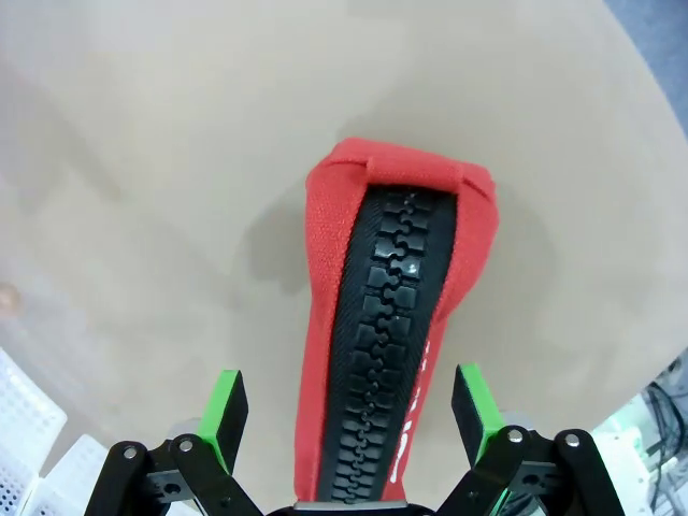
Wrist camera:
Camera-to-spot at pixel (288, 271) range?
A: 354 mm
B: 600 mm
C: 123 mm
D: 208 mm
D
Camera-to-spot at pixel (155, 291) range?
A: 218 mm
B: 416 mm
A
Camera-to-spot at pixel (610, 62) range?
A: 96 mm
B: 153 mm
B
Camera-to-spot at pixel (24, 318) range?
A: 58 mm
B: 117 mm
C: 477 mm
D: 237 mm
D
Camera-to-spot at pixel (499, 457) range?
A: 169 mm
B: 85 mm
B
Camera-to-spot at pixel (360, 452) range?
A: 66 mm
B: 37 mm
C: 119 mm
C
